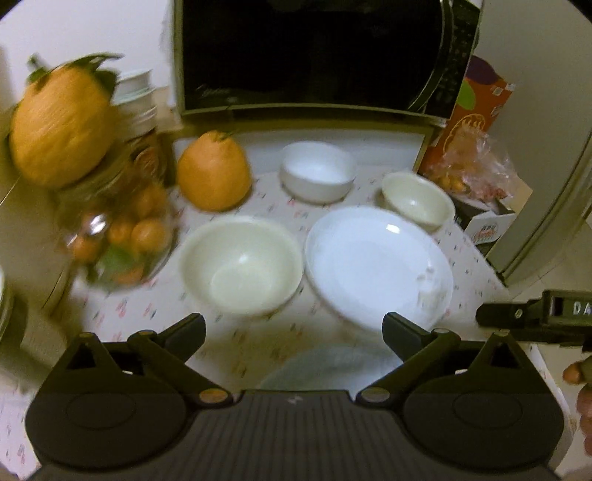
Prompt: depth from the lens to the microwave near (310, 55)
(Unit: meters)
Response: 0.278

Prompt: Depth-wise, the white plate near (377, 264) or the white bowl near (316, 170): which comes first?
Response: white plate

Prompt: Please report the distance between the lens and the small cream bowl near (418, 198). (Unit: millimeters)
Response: 406

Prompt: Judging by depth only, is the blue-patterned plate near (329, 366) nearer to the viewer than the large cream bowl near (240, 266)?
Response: Yes.

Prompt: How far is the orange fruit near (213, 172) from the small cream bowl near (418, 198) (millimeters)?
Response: 310

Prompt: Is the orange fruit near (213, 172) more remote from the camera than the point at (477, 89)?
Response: No.

